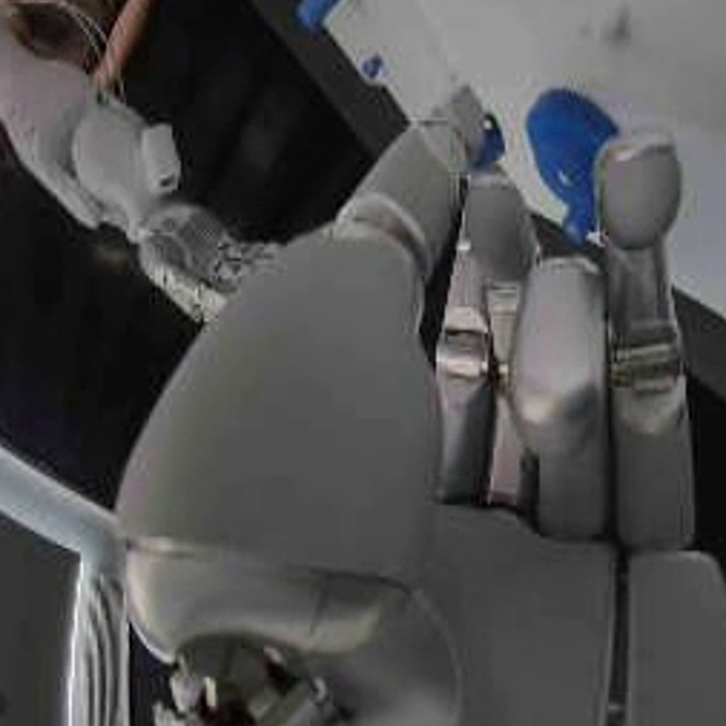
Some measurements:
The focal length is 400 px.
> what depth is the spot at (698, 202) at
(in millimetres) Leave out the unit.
117
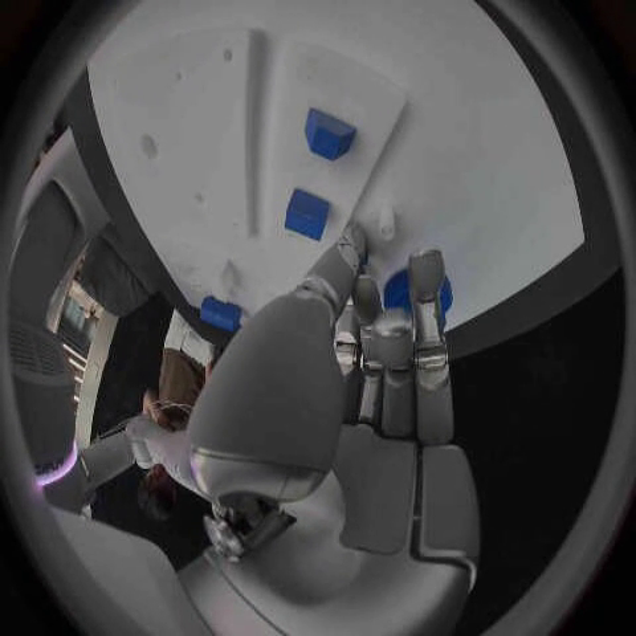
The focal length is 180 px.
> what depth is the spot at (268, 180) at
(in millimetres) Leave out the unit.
97
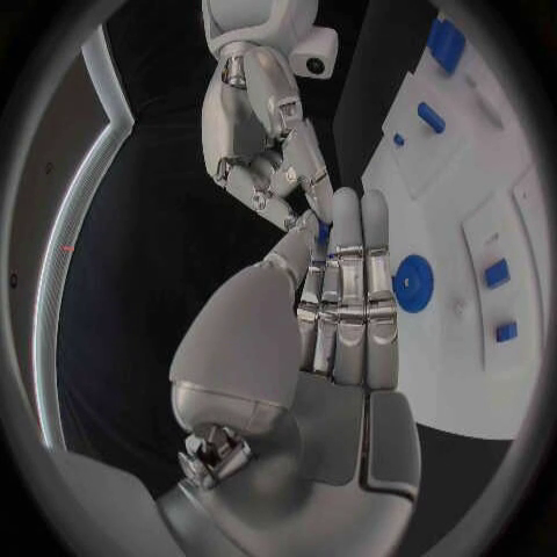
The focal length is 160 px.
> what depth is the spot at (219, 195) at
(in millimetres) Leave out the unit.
625
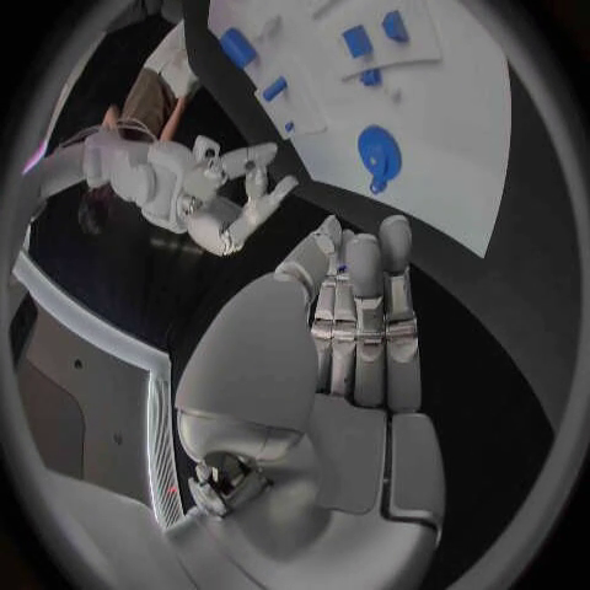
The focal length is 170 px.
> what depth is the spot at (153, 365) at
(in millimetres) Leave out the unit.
1076
